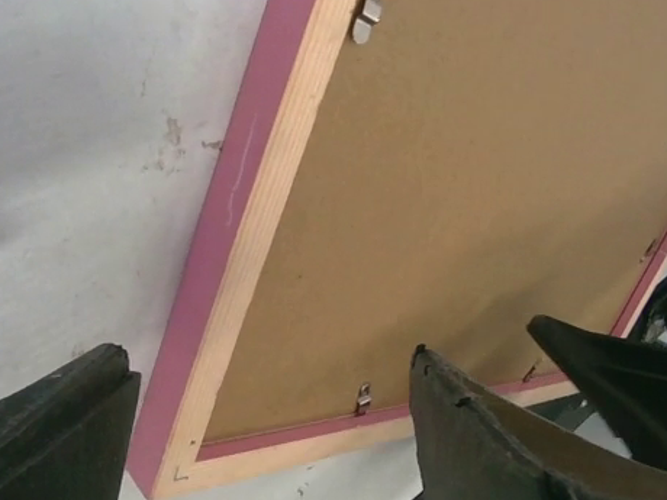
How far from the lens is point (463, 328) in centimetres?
35.0

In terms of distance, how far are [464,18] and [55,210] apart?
0.160 m

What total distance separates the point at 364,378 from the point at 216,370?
0.338ft

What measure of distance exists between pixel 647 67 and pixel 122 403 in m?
0.340

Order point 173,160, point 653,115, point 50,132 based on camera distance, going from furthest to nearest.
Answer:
point 653,115, point 173,160, point 50,132

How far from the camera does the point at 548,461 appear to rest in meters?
0.080

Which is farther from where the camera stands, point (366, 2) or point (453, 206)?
point (453, 206)

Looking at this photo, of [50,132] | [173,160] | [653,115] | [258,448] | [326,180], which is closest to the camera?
[50,132]

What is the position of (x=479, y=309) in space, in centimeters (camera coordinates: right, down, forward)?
(8.0, 3.3, 35.3)

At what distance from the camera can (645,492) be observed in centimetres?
6.7

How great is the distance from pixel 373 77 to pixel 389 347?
13.7cm

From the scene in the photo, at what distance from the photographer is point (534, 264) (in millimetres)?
376

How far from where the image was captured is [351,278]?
0.261 meters

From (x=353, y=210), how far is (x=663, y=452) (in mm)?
178

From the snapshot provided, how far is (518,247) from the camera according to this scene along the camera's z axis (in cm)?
34.9

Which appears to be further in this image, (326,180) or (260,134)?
(326,180)

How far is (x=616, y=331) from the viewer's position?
1.771ft

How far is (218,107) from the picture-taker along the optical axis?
0.194m

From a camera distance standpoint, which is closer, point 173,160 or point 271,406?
point 173,160

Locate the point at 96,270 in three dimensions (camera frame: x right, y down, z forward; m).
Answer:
(-0.073, 0.006, 0.188)

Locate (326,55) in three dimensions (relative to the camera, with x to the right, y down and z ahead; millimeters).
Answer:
(-2, -57, 190)

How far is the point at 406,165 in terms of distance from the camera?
252mm

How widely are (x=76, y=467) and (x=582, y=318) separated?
43.7 centimetres
